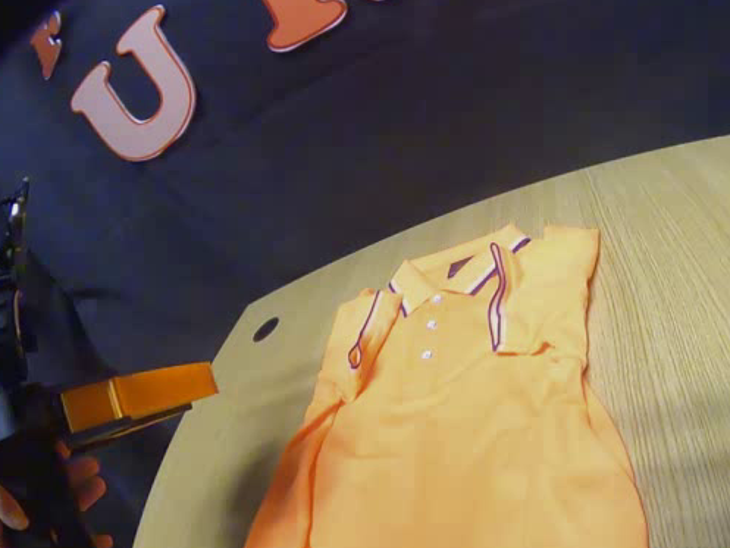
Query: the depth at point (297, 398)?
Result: 488mm
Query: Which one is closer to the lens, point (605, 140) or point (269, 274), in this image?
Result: point (605, 140)
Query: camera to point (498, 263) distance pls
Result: 441mm
